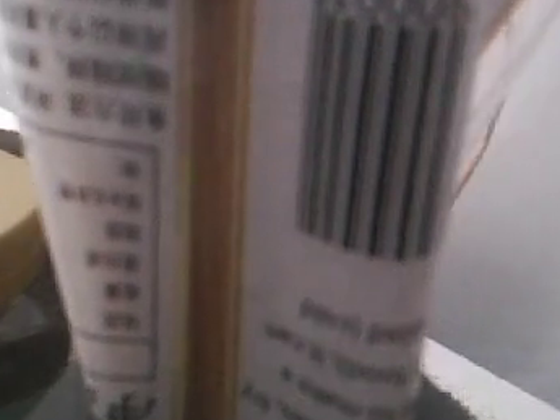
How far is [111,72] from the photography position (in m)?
0.060

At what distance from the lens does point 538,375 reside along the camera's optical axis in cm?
62.7

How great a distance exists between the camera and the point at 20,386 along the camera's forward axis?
0.723ft

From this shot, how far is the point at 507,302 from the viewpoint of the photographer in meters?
0.609

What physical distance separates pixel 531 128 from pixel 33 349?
392 millimetres

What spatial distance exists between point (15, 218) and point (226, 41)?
168mm

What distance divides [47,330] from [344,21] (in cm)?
18.7

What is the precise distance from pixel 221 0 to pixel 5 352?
0.177m

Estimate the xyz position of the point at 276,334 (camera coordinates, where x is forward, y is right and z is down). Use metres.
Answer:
(0.072, 0.000, 0.011)

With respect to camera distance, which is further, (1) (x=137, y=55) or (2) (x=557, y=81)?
(2) (x=557, y=81)

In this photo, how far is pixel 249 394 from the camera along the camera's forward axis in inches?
3.03

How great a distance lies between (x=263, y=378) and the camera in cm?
7.5

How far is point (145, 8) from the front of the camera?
0.058m

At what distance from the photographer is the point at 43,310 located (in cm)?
22.3

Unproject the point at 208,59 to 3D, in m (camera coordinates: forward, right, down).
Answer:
(0.060, -0.005, -0.011)
